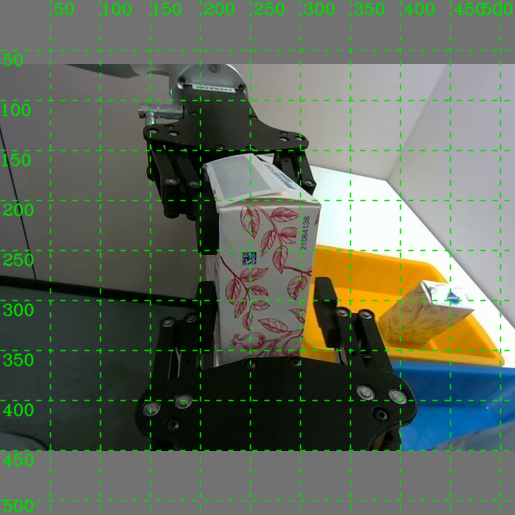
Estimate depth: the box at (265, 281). 12.6 centimetres
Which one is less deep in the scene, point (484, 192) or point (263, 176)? point (263, 176)
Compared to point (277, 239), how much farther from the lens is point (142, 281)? 102.9 centimetres
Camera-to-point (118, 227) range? 99.3 centimetres
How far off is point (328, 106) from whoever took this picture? 79.0 centimetres
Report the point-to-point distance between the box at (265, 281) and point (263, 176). 4.3 centimetres
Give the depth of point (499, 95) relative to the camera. 57.4 centimetres
